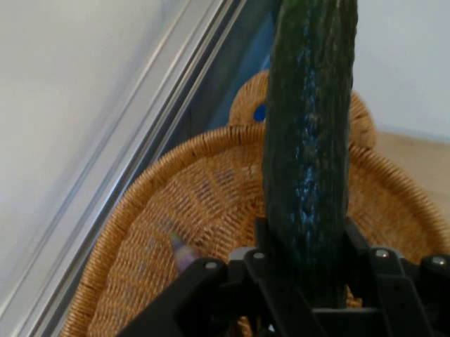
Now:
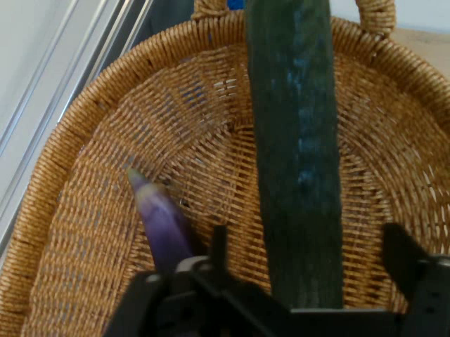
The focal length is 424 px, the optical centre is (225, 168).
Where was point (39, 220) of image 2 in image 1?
[101, 270]
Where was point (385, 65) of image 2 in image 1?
[370, 168]
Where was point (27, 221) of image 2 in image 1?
[93, 270]
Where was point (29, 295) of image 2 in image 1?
[87, 330]
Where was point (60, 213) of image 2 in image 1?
[116, 265]
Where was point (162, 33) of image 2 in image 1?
[205, 134]
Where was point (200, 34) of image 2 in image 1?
[233, 136]
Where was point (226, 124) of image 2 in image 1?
[249, 200]
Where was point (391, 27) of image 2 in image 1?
[373, 143]
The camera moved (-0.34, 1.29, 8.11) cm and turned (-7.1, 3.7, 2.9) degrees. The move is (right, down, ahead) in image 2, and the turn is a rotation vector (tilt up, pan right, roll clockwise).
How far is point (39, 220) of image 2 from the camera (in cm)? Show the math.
In image 1: (101, 270)
Lens distortion: small
Corrected for the turn = (101, 270) rotated by (7.1, -3.7, -2.9) degrees = (78, 224)
Disparity in x = 78 - 39 = 39 px
Pixels from centre = 78 - 225 = -147 px
Depth = (focal length * move right - pixels from centre * move ahead) / disparity = (424 * (-0.34) - (-147) * 8.11) / 39 = (-144.16 - (-1192.17)) / 39 = 1048.01 / 39 = 26.9 cm
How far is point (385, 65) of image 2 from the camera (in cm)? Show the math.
In image 1: (370, 168)
Lens distortion: small
Corrected for the turn = (370, 168) rotated by (7.1, -3.7, -2.9) degrees = (340, 109)
Disparity in x = 340 - 385 = -45 px
Pixels from centre = 340 - 225 = 115 px
Depth = (focal length * move right - pixels from centre * move ahead) / disparity = (424 * (-0.34) - 115 * 8.11) / (-45) = (-144.16 - 932.65) / (-45) = -1076.81 / (-45) = 23.9 cm
